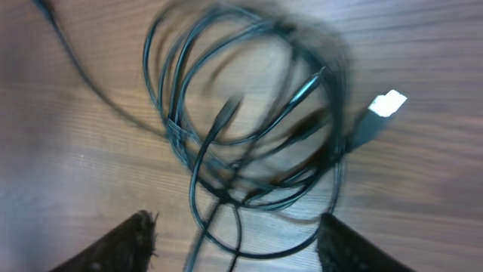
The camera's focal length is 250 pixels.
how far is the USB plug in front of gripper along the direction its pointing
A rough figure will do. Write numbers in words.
Ninety-five millimetres.
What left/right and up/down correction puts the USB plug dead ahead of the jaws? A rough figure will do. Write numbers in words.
Right one hundred one millimetres, then up fifteen millimetres.
